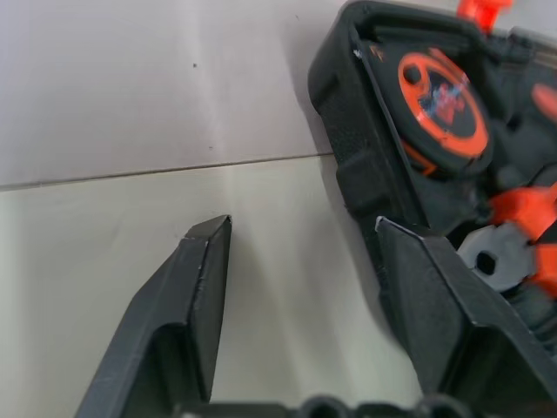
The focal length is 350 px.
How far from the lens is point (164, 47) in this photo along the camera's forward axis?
110 millimetres

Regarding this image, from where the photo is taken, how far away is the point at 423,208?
10.1cm

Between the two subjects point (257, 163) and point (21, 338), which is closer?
point (21, 338)

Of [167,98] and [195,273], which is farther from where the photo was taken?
[167,98]

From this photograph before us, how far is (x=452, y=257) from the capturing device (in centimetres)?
7.2

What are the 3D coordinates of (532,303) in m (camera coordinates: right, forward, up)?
(0.080, 0.107, -0.029)

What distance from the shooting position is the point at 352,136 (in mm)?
109

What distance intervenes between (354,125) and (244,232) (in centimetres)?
4.8

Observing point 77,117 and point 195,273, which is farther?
point 77,117

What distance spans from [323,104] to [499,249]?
0.240 ft

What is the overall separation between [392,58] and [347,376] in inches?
4.09

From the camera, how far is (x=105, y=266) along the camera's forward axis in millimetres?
88

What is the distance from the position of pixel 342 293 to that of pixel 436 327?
47 mm

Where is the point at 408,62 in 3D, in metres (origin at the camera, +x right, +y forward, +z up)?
(0.045, 0.117, 0.051)

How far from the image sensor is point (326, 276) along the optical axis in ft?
0.369

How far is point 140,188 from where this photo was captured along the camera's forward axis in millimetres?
97

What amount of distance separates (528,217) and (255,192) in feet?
0.293

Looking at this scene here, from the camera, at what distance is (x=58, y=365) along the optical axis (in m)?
0.077

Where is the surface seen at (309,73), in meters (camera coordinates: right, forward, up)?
(0.011, 0.121, 0.048)

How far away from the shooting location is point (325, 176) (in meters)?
0.123

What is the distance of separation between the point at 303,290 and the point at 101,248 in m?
0.059
